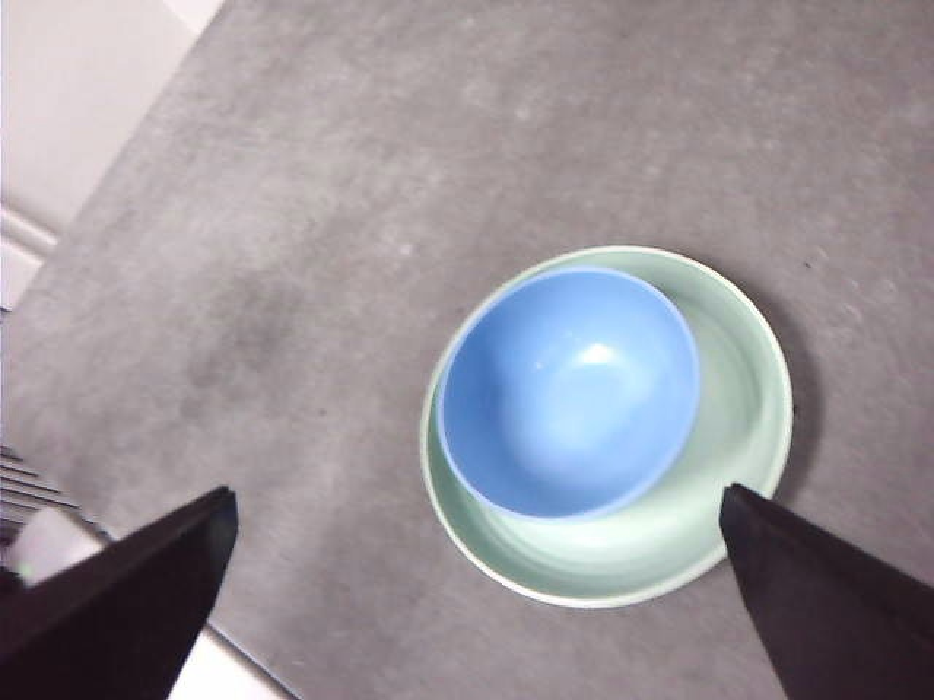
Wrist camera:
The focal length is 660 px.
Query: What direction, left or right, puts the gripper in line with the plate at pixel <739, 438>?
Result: Right, I think.
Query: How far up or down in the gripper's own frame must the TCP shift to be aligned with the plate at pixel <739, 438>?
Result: It's 9.2 cm down in the gripper's frame.
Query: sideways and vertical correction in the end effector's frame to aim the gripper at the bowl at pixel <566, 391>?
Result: Shift 5.1 cm right and 9.0 cm down.
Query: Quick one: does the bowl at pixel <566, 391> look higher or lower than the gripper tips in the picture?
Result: In the picture, the bowl at pixel <566, 391> appears higher than the gripper tips.
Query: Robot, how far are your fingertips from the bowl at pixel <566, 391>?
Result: approx 26.5 cm
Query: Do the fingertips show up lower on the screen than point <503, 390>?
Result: Yes.
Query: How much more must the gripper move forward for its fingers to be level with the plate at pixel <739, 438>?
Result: Estimated 19.1 cm.
